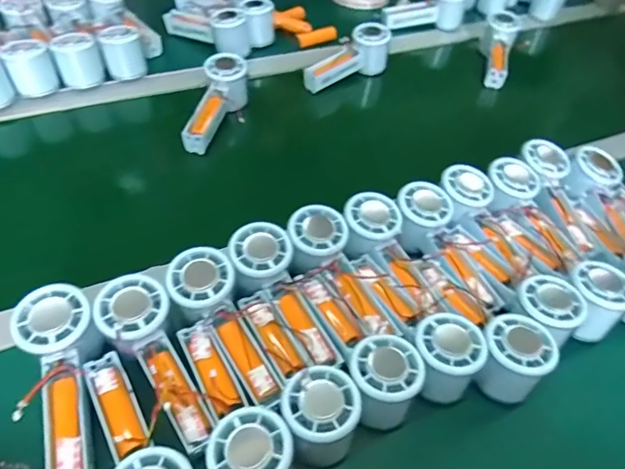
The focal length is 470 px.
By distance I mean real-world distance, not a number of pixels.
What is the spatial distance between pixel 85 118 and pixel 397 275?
21.08 inches

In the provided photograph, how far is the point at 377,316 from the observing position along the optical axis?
429 mm

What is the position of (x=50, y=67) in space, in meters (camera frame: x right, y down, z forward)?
(-0.349, -0.223, 0.632)

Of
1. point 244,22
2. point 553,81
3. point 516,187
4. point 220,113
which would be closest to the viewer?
point 516,187

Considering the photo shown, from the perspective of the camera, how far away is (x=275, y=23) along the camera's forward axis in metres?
0.78

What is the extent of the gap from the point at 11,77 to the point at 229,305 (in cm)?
46.1

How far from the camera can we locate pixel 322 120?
100.2 centimetres

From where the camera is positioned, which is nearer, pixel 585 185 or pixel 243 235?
pixel 243 235

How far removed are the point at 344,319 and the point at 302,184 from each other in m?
0.66

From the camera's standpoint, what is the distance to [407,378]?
363mm

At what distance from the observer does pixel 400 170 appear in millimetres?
1035

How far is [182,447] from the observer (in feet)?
1.14

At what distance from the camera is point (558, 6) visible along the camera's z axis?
88.4cm

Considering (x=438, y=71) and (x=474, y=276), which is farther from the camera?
(x=438, y=71)

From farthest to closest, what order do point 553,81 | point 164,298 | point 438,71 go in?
point 553,81 → point 438,71 → point 164,298

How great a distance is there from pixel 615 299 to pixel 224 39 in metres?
0.61

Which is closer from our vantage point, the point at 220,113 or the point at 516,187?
the point at 516,187

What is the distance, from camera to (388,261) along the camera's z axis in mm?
463

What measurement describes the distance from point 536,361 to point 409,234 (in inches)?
6.49

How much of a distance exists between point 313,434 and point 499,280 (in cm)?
24.4

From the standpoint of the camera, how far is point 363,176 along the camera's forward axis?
1.04 m

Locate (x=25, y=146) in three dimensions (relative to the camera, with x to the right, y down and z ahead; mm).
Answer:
(-416, -128, 688)

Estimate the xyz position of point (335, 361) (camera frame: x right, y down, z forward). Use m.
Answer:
(0.020, 0.108, 0.401)
